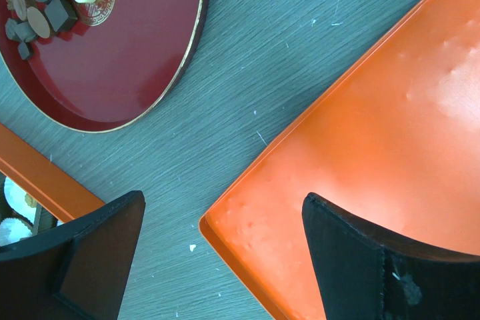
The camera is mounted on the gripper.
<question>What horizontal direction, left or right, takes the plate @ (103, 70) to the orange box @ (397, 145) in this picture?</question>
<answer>Right.</answer>
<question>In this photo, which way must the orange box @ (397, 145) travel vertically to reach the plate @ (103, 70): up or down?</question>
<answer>Up.</answer>
